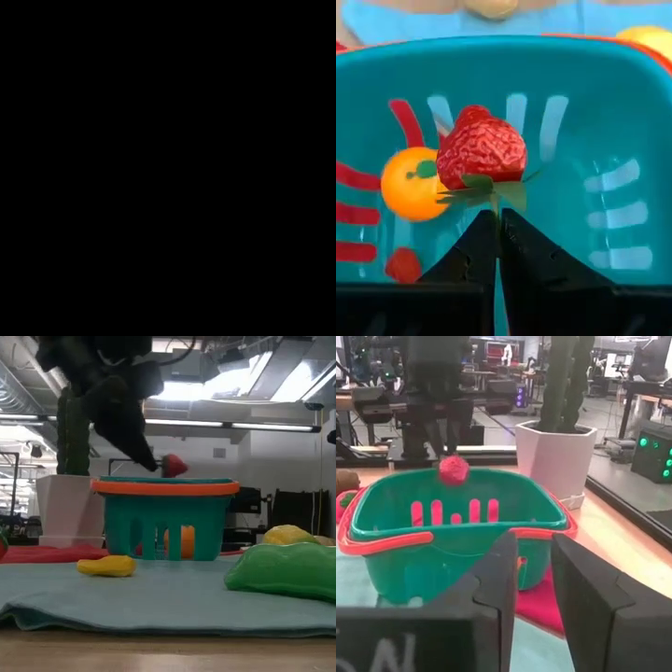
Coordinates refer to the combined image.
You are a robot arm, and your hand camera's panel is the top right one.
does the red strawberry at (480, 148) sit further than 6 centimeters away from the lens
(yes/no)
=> yes
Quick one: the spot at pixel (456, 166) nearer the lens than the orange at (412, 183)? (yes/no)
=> yes
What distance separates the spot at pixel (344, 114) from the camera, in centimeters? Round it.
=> approx. 18 centimeters
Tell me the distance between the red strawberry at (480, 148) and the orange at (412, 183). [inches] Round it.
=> approx. 4 inches
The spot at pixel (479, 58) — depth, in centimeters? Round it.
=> approx. 16 centimeters
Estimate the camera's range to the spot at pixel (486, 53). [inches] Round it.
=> approx. 6 inches
